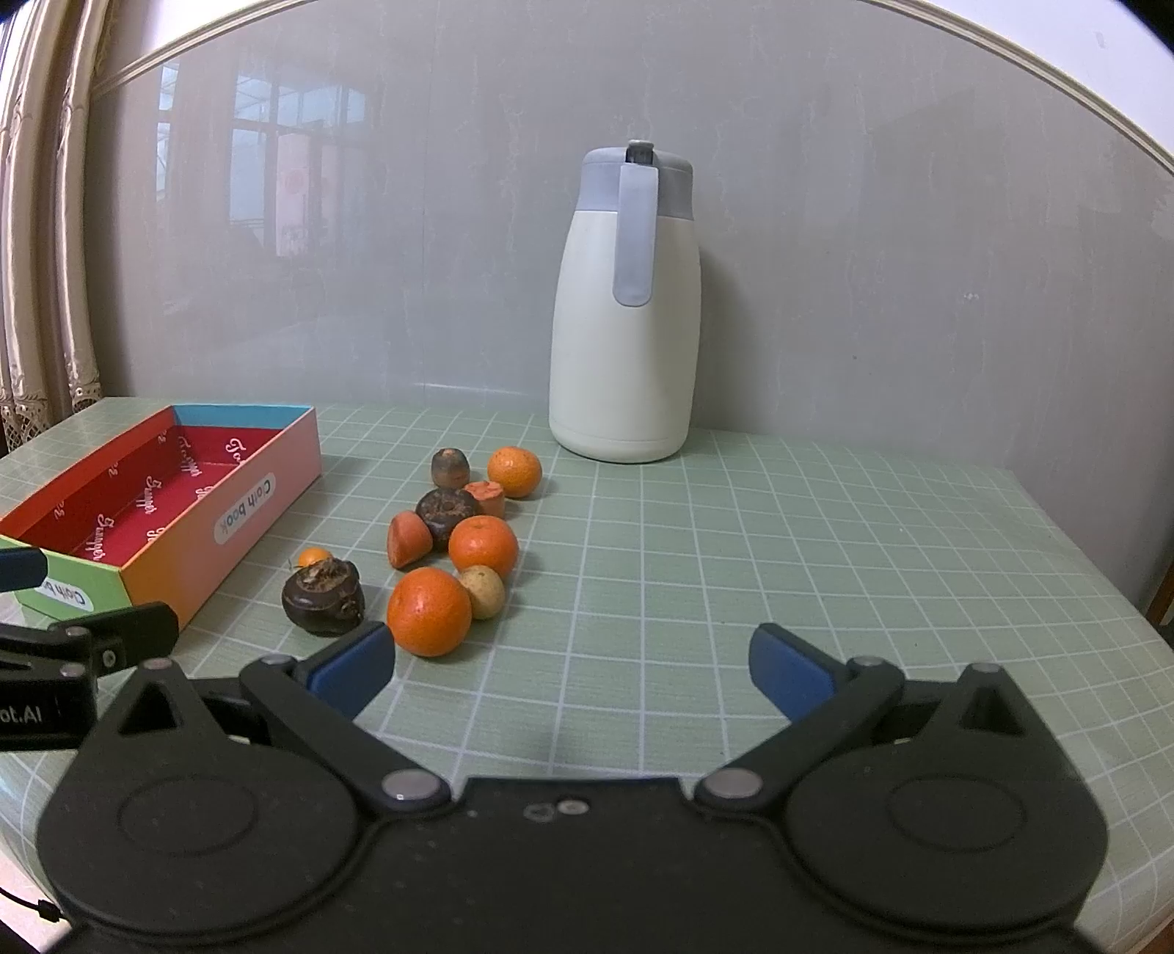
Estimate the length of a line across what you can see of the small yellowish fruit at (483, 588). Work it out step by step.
True size ≈ 2.8 cm
Edge pixels: (474, 565), (494, 616)
Apparent size = sqrt((494 - 474)^2 + (616 - 565)^2) = 55 px
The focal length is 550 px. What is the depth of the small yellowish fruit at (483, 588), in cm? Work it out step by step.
Depth = focal length * true size / apparent size = 550 * 2.8 / 55 = 28.0 cm
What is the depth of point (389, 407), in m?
0.577
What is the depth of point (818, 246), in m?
0.482
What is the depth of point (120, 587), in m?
0.198
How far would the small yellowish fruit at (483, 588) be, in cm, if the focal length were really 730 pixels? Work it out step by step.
Depth = focal length * true size / apparent size = 730 * 2.8 / 55 = 37.2 cm
